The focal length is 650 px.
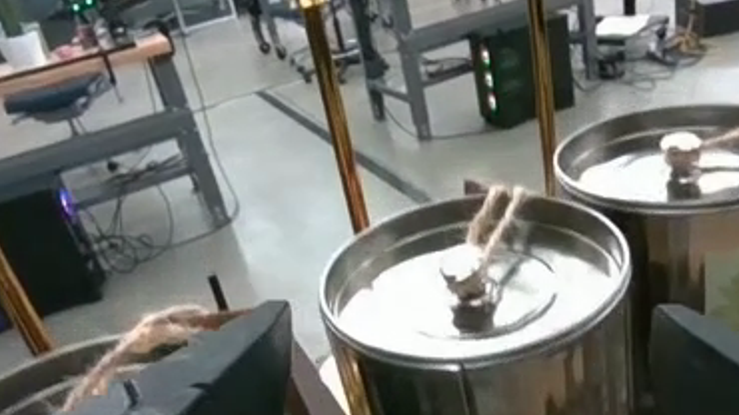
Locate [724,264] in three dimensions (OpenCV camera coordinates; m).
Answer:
(0.092, 0.015, 0.161)

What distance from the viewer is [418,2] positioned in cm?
357.1

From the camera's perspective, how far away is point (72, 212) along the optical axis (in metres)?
2.50

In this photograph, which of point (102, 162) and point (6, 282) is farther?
point (102, 162)

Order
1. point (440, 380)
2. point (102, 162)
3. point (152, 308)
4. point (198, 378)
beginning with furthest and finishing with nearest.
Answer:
point (102, 162) > point (152, 308) > point (440, 380) > point (198, 378)

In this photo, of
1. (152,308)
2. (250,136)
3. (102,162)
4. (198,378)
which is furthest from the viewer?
(250,136)

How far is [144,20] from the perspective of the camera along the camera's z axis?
9.594ft

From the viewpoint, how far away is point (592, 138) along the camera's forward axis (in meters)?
0.21

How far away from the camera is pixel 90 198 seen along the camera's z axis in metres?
2.74

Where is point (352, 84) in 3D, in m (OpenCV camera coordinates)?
(-0.097, -0.770, 4.131)

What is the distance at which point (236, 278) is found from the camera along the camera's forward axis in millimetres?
2500

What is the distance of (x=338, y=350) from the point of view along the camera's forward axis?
5.81 inches

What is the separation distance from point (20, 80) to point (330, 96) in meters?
2.65

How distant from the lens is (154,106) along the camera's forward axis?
3093 mm

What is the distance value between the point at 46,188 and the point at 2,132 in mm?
1665

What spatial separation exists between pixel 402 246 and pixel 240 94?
4880 mm

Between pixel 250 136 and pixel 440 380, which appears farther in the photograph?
pixel 250 136

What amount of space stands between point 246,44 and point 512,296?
19.213 feet

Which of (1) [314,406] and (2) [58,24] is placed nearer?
(1) [314,406]

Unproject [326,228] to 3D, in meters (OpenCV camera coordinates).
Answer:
(-0.173, 0.090, 2.717)

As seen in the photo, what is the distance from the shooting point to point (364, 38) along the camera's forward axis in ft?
11.84

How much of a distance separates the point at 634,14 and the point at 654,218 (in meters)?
3.99

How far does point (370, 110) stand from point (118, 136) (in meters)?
1.62
